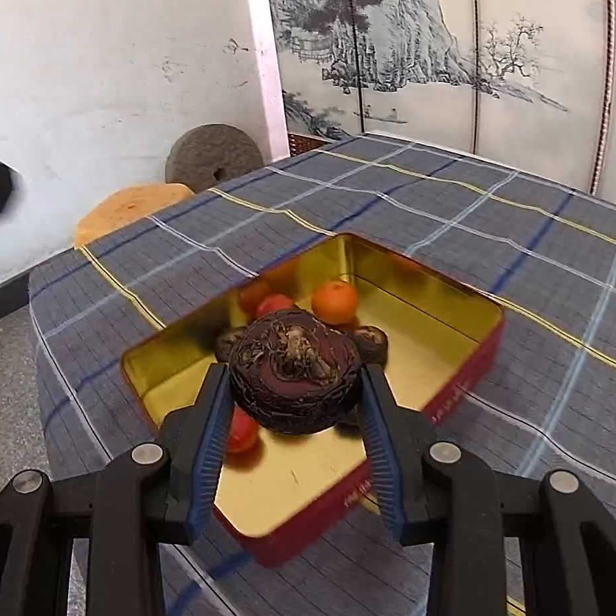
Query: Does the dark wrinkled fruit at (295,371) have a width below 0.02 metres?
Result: No
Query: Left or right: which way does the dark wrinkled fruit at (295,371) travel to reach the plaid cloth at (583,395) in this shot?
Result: Right
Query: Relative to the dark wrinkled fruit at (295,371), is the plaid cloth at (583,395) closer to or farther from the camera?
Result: Farther
